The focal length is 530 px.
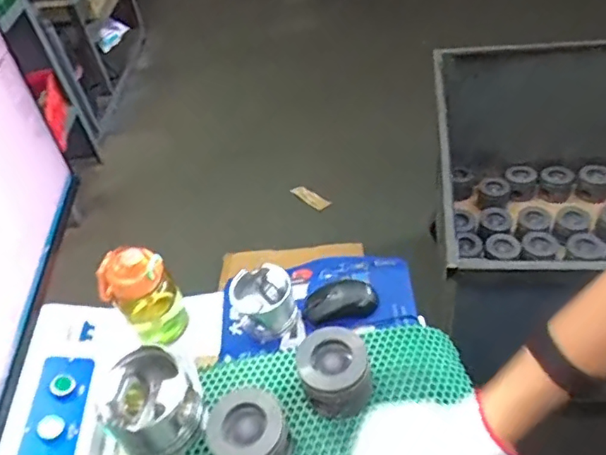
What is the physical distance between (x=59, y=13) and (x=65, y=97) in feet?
1.296

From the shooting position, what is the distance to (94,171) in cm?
256.3

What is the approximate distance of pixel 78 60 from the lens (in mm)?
2420

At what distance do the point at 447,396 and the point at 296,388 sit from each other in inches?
7.90

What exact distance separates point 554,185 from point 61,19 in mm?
2129

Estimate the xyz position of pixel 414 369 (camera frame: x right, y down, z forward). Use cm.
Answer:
(15.4, 19.5, 73.2)

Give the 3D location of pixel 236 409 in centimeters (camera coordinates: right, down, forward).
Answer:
(-7.8, 21.6, 63.4)

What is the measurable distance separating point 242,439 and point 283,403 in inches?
4.07

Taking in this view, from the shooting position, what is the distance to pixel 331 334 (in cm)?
69.2

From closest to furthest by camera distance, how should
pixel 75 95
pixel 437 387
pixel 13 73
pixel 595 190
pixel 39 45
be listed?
pixel 13 73, pixel 437 387, pixel 595 190, pixel 39 45, pixel 75 95

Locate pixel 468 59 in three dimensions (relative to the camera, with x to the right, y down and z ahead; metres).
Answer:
(0.486, -0.492, 1.547)

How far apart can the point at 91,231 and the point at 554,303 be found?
7.036ft

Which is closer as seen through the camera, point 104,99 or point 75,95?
point 75,95

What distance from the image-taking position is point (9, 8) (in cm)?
194.3

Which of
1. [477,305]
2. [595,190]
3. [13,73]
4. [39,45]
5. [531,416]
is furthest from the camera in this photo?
[39,45]

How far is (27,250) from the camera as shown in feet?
2.187

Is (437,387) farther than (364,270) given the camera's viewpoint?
No

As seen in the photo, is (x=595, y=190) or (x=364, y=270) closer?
(x=364, y=270)

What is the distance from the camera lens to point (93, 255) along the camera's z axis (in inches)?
97.10

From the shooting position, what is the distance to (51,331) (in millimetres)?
821

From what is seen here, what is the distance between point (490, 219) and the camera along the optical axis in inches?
62.17

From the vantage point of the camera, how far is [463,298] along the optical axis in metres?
1.003

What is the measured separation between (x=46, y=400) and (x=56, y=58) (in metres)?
1.839
